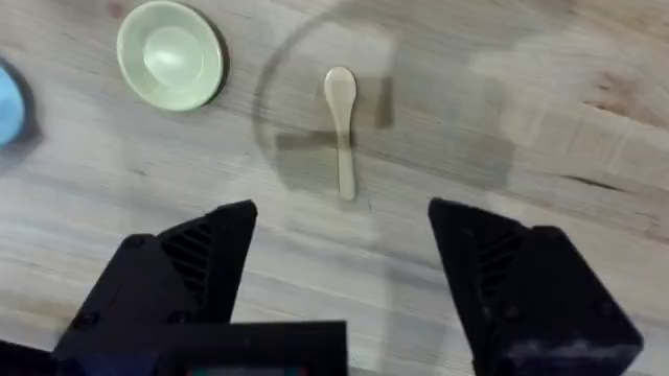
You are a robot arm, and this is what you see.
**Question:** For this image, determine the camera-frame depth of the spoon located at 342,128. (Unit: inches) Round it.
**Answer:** around 12 inches

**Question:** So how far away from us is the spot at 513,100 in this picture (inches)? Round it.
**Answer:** around 12 inches

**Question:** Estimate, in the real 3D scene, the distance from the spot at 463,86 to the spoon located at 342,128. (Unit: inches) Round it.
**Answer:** around 4 inches

